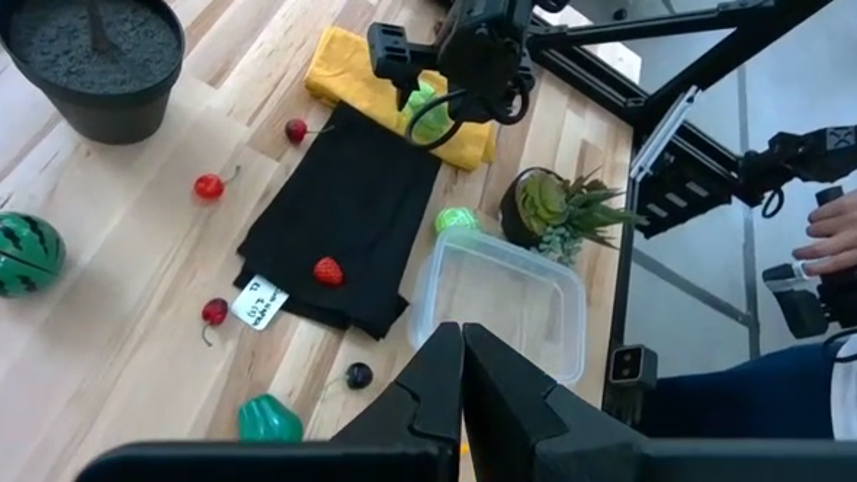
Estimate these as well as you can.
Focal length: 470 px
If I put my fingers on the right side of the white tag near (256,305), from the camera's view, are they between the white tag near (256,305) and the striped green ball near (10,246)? No.
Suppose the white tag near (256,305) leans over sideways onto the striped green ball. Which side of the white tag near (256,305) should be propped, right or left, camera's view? Left.
